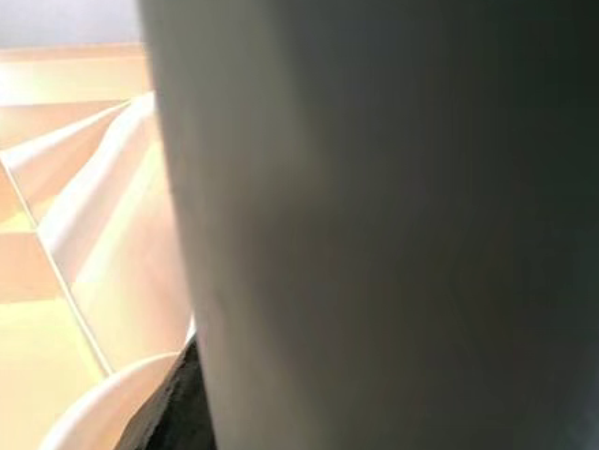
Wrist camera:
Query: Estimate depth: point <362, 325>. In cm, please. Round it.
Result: 5 centimeters from the camera.
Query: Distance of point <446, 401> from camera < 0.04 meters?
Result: nope
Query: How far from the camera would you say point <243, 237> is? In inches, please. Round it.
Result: Its depth is about 2 inches.
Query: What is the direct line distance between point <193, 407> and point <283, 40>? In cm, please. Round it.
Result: Estimated: 4 centimeters.
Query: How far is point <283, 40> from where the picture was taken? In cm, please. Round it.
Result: I'd say 5 centimeters.
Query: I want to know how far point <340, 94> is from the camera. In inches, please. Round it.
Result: 2 inches.
